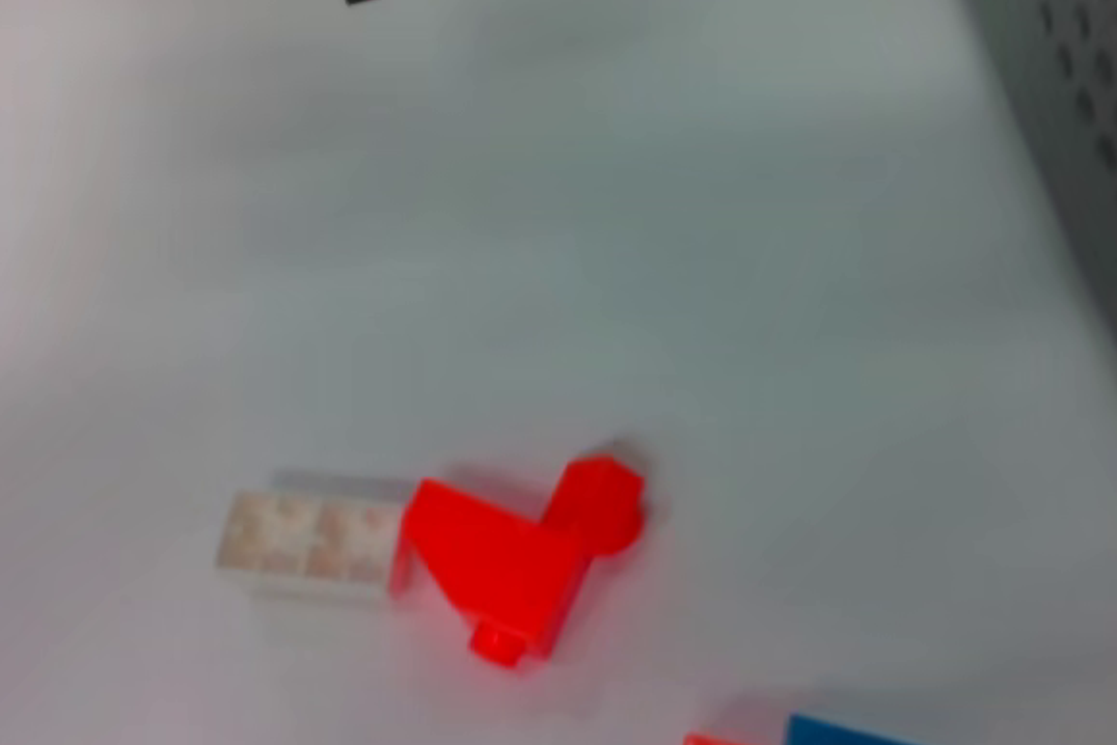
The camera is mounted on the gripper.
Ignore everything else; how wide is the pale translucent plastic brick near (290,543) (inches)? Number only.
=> 0.6
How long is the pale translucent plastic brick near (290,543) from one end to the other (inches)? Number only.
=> 1.3
